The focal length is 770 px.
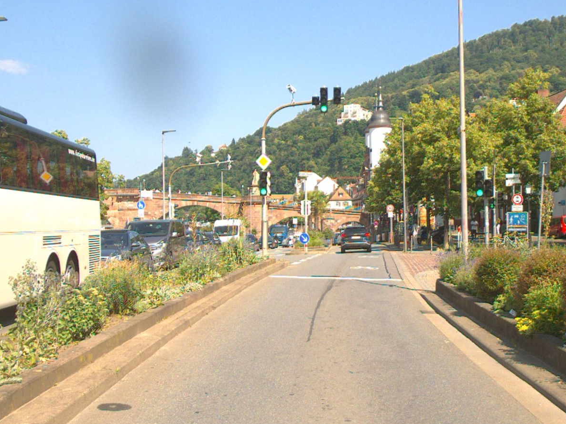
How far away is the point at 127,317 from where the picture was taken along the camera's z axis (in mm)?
11050

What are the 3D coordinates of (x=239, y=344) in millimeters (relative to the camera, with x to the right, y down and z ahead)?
(-550, 1597, 9729)

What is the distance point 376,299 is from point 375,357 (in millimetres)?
7053

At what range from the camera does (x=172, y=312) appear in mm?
11461

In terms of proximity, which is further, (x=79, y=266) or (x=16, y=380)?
(x=79, y=266)

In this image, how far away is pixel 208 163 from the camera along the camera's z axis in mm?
48128

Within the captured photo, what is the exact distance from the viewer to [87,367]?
7286 millimetres

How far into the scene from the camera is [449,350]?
9.32 m

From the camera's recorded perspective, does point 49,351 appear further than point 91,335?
No

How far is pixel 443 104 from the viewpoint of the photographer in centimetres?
4374

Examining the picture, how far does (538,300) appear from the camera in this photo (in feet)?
29.4

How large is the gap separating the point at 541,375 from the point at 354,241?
36.1 m

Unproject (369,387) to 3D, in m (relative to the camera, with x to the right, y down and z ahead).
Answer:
(0.81, 1.58, 7.20)

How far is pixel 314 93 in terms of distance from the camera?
27.0 meters

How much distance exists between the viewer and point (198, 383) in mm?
7350

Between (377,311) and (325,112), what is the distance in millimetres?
14447

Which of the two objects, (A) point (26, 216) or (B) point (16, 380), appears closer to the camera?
(B) point (16, 380)

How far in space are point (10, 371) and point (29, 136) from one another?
28.4 feet

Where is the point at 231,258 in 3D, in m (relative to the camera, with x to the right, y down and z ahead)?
(-1.38, 1.18, 20.51)

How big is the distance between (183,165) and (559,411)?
42880mm

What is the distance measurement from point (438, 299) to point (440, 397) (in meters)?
8.27

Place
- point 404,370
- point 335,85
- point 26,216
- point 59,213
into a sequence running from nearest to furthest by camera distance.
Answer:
point 404,370, point 26,216, point 59,213, point 335,85

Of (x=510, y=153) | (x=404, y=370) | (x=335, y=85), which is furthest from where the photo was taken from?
(x=510, y=153)
